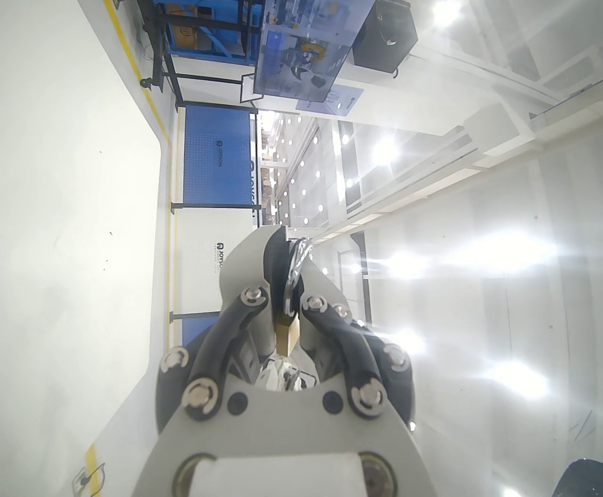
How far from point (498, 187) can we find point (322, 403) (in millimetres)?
4782

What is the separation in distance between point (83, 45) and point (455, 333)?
4.82 m

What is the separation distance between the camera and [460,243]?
3723 mm

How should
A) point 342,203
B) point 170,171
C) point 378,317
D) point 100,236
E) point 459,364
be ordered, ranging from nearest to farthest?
point 100,236 < point 170,171 < point 459,364 < point 378,317 < point 342,203

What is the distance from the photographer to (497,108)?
3095mm

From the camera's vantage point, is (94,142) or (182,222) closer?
(94,142)

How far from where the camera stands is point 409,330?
14.017 feet

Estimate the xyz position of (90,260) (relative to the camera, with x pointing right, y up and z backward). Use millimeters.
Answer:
(-298, -17, -317)

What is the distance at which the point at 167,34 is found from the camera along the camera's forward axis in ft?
6.92

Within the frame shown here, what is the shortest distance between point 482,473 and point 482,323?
2.35m

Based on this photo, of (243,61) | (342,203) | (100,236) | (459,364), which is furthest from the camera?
(342,203)

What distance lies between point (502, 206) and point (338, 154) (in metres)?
3.25

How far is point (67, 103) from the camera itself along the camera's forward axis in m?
0.25

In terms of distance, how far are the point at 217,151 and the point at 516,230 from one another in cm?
453.9

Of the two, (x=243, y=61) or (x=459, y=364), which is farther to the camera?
(x=459, y=364)

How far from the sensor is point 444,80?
3156mm

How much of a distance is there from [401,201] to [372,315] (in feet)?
8.21

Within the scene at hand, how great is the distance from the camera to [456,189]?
3.88 meters

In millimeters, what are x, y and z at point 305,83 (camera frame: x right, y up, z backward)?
(132, 1654, -2199)

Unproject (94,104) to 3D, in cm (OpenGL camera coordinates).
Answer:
(-28.6, 20.8, -30.1)

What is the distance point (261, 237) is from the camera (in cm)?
11.7

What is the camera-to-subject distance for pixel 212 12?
1.83 meters

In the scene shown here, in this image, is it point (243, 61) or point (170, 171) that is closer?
point (243, 61)
